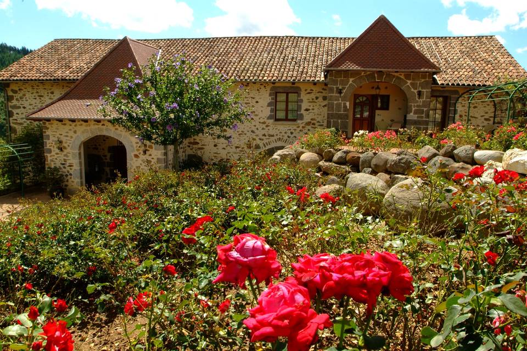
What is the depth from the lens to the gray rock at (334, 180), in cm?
803.9
